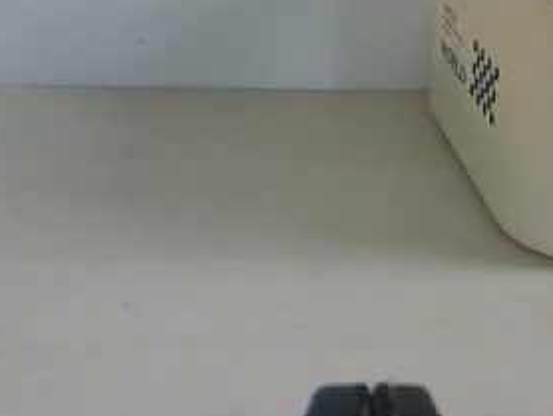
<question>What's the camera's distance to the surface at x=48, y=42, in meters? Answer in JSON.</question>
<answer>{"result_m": 0.667}</answer>
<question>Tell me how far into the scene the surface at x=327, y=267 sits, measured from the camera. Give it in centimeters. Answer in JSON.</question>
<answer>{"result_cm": 50.2}</answer>
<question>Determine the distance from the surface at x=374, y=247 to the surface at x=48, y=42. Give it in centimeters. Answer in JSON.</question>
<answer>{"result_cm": 28.3}</answer>
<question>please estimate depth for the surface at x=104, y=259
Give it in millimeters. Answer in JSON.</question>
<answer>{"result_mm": 502}</answer>
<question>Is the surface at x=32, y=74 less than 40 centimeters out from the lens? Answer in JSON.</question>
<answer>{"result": false}</answer>
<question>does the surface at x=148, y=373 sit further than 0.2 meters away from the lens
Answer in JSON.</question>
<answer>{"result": true}</answer>
